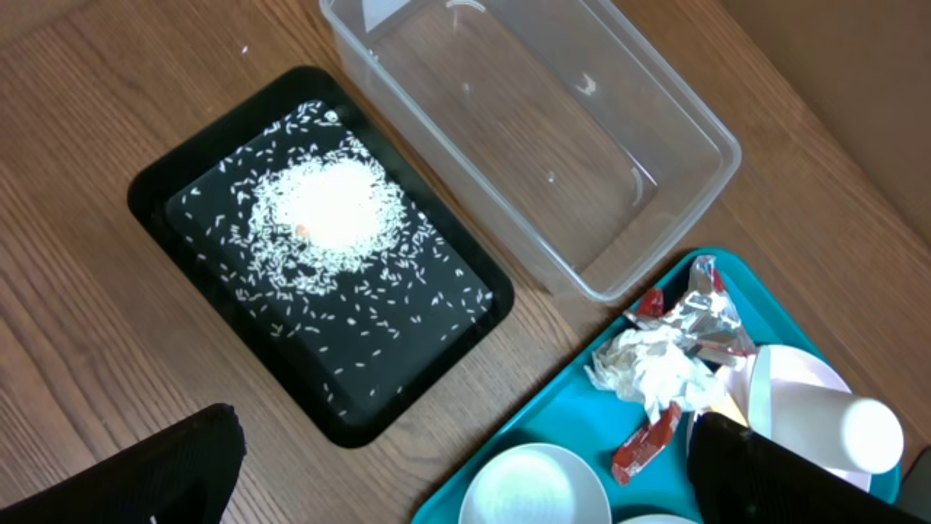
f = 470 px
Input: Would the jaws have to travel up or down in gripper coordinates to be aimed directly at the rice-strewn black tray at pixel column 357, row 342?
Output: For pointing at the rice-strewn black tray at pixel column 357, row 342, the required vertical shift in gripper coordinates is down.
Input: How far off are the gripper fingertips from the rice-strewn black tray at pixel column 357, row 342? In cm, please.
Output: About 32 cm from the rice-strewn black tray at pixel column 357, row 342.
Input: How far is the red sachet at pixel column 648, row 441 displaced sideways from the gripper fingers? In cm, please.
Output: 16 cm right, more or less.
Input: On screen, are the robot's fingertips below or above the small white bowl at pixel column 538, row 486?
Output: In the picture, the robot's fingertips are above the small white bowl at pixel column 538, row 486.
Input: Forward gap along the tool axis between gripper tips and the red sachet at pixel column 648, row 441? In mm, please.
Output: 230 mm along the approach axis.
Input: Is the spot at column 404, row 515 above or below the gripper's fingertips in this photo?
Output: In the photo, the spot at column 404, row 515 is below the gripper's fingertips.
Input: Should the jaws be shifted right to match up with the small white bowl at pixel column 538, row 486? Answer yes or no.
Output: Yes.
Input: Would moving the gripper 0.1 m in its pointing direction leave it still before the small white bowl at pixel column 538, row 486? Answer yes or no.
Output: Yes.
